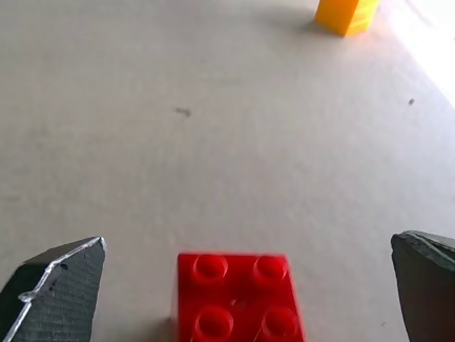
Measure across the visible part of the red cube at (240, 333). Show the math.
Real span: about 3.1 cm
Edge pixels: (175, 331), (303, 335)
Span in pixels = sqrt((303 - 175)^2 + (335 - 331)^2) = 128 px
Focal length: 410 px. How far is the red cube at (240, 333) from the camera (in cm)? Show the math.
Depth = focal length * real span / span in pixels = 410 * 3.1 / 128 = 9.9 cm
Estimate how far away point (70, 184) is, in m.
0.167
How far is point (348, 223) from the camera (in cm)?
17.5
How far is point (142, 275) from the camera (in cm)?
14.5
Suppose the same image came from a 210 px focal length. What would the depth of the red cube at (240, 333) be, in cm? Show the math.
Depth = focal length * real span / span in pixels = 210 * 3.1 / 128 = 5.1 cm
